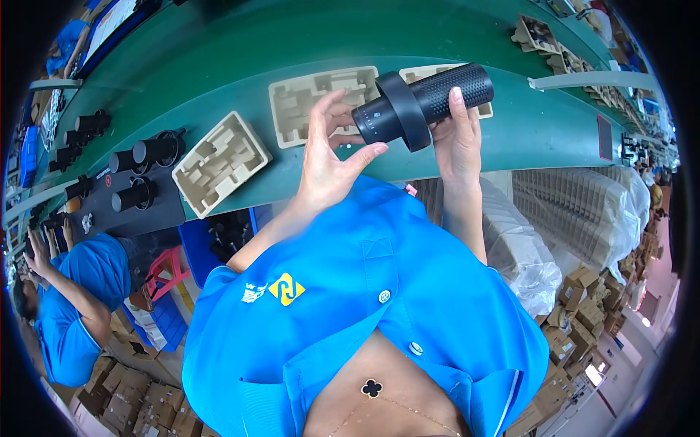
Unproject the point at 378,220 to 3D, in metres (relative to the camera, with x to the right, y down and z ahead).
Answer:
(0.033, -0.002, 0.222)

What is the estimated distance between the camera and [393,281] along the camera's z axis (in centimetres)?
17.1

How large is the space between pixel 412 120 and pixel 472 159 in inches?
3.47

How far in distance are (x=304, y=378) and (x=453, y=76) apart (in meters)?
0.30

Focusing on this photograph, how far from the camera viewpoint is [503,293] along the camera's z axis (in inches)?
6.95

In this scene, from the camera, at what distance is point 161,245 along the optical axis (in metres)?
0.76

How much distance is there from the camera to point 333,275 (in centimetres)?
18.1

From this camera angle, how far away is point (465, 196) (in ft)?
0.85

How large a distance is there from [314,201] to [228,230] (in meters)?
1.23

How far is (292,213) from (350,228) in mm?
90

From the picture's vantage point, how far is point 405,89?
0.629 feet

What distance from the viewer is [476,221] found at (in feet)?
0.91

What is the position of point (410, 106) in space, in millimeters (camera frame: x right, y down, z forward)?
(65, -115, 193)

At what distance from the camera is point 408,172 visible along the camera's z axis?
56.6cm

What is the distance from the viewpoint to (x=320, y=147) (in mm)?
225

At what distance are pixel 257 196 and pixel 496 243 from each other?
67.7 centimetres

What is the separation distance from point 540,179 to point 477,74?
1460 millimetres

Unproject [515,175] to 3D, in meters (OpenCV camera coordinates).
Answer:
(1.285, -0.352, 1.304)
